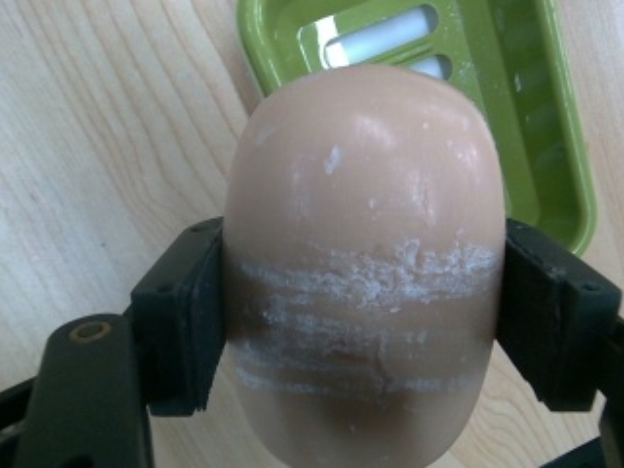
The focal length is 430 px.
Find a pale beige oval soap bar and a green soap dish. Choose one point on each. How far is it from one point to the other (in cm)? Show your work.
Pale beige oval soap bar: pixel (365, 219), depth: about 7.2 cm
Green soap dish: pixel (480, 43), depth: about 15.2 cm
Gap in the image plane: about 8.2 cm
Depth gap = 15.2 - 7.2 = 8.0 cm
Straight-line distance = sqrt(gap in the image plane^2 + depth gap^2) = sqrt(8.2^2 + 8.0^2) = 11.5 cm
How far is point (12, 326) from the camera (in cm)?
16.0
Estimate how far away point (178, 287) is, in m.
0.068
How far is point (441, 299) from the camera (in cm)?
7.7
